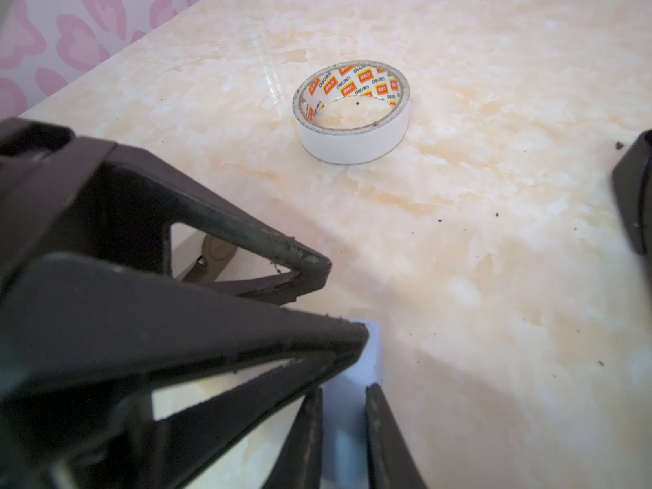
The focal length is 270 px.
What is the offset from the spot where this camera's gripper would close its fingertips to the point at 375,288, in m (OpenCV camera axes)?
(0.023, -0.027, 0.058)

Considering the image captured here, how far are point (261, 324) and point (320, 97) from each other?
8.83 inches

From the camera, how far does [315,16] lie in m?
0.348

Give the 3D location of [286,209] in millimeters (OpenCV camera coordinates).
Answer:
(-27, -23, 194)

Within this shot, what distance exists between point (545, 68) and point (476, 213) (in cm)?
16.2

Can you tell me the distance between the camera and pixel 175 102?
298mm

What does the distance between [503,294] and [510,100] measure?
0.523 feet

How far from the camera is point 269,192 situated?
0.677ft

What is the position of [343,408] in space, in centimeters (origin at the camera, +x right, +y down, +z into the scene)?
(0.6, 5.2, 9.3)

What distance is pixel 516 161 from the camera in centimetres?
17.7

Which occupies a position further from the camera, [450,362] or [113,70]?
[113,70]

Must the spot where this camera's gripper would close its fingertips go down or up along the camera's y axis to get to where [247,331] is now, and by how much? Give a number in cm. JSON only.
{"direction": "up", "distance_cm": 3.3}

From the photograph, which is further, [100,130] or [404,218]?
[100,130]

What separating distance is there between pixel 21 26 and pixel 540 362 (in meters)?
0.643

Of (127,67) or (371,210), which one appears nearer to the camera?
(371,210)

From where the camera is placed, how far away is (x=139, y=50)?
38.7cm

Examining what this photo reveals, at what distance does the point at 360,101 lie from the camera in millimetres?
241

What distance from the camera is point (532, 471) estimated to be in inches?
4.02

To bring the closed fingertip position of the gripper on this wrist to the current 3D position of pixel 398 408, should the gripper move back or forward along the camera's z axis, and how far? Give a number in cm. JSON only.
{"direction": "forward", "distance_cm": 2.8}

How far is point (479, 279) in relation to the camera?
5.65 inches

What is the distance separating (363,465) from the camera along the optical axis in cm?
8.2

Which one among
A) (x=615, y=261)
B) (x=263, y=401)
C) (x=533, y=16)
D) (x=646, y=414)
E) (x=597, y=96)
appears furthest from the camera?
(x=533, y=16)

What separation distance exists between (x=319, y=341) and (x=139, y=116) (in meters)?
0.329

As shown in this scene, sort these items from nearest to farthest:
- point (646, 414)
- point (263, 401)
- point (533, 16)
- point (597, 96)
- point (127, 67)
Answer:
point (263, 401), point (646, 414), point (597, 96), point (533, 16), point (127, 67)

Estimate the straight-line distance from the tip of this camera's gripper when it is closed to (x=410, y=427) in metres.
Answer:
0.047

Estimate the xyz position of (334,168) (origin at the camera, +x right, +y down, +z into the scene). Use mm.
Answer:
(7, -53, 205)

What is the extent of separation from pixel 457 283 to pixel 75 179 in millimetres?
155
